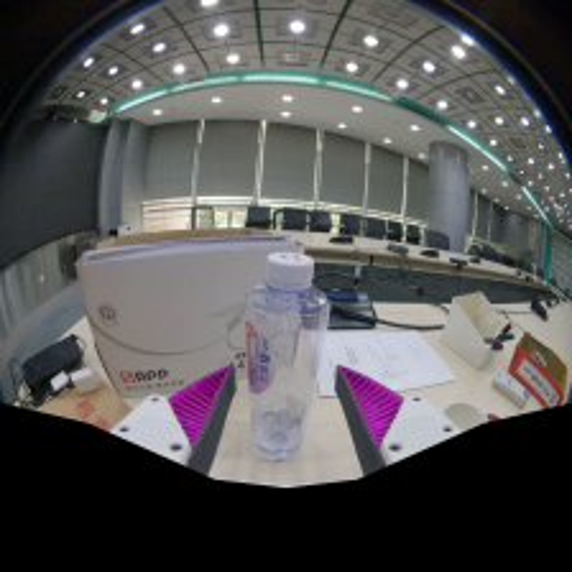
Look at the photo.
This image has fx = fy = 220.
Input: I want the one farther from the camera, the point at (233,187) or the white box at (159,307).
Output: point at (233,187)
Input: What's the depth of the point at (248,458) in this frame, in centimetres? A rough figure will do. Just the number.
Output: 20
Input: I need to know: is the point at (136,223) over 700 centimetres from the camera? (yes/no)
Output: No.
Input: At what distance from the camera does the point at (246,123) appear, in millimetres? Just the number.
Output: 3936
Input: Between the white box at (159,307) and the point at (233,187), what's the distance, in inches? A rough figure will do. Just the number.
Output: 189
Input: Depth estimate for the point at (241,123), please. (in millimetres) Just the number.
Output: 3909
